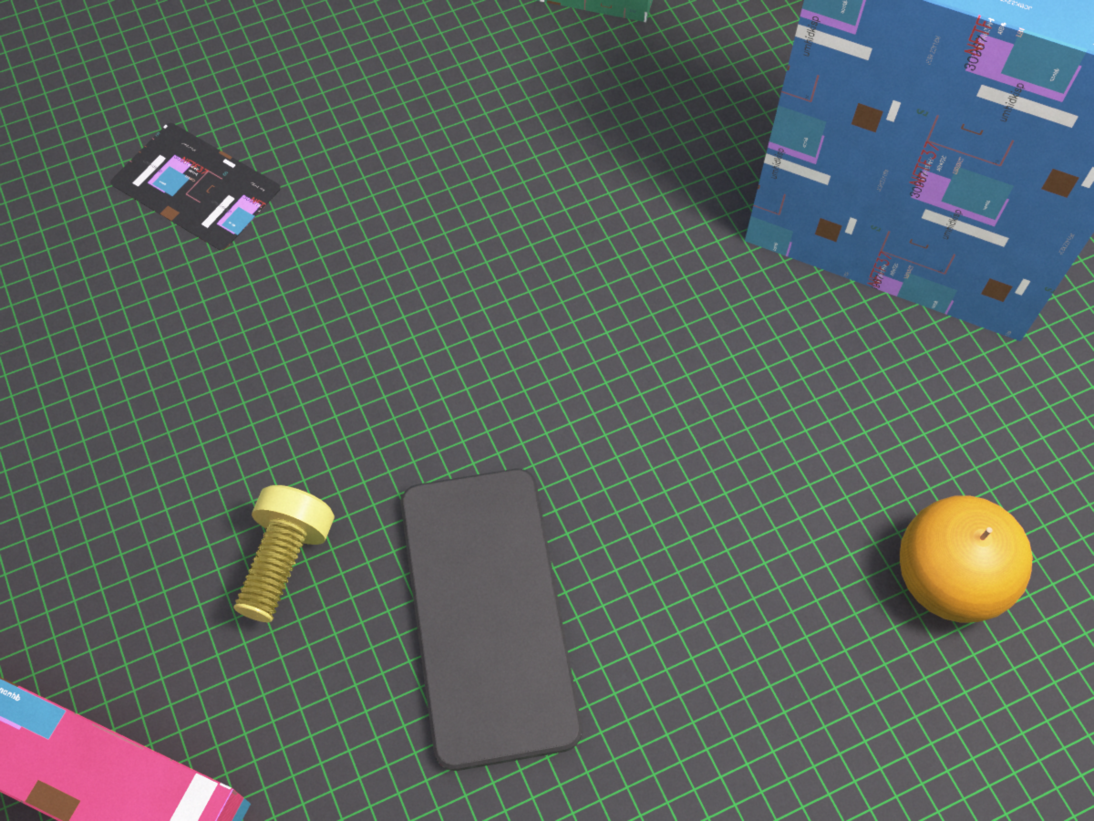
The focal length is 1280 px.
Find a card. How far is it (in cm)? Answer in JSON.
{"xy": [195, 185], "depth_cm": 74.5}
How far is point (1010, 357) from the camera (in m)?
0.696
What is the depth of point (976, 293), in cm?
68.0
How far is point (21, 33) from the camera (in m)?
0.797
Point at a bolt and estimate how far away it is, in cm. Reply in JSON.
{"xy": [280, 545], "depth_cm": 61.9}
